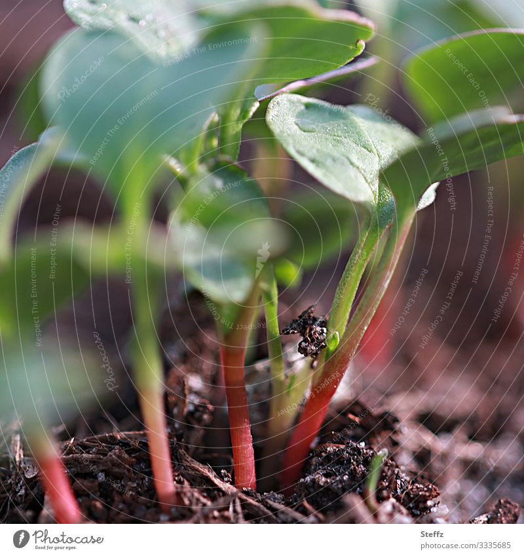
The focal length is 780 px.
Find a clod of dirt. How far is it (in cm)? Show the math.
Position in the image: (353, 479)
Edge pixels: (306, 473), (438, 492)
Apparent size = √((438 − 306)² + (492 − 473)²) = 133 px
Physical size ≈ 1.5 cm
Depth = focal length × physical size ÷ apparent size = 780 × 1.5 ÷ 133 = 8.8 cm
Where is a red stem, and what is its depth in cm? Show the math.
Position in the image: (342, 357)
Edge pixels: (283, 486), (412, 211)
Apparent size = √((412 − 283)² + (486 − 211)²) = 304 px
Physical size ≈ 3.3 cm
Depth = focal length × physical size ÷ apparent size = 780 × 3.3 ÷ 304 = 8.5 cm
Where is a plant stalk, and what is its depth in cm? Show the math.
Position in the image: (147, 352)
Edge pixels: (131, 195), (166, 509)
Apparent size = √((166 − 131)² + (509 − 195)²) = 316 px
Physical size ≈ 3.2 cm
Depth = focal length × physical size ÷ apparent size = 780 × 3.2 ÷ 316 = 7.9 cm
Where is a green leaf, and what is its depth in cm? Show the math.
Position in the image: (137, 100)
Edge pixels: (48, 114), (249, 69)
Apparent size = √((249 − 48)² + (114 − 69)²) = 206 px
Physical size ≈ 1.9 cm
Depth = focal length × physical size ÷ apparent size = 780 × 1.9 ÷ 206 = 7.2 cm
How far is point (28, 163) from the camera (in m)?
0.081
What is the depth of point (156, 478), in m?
0.083
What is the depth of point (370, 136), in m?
0.080
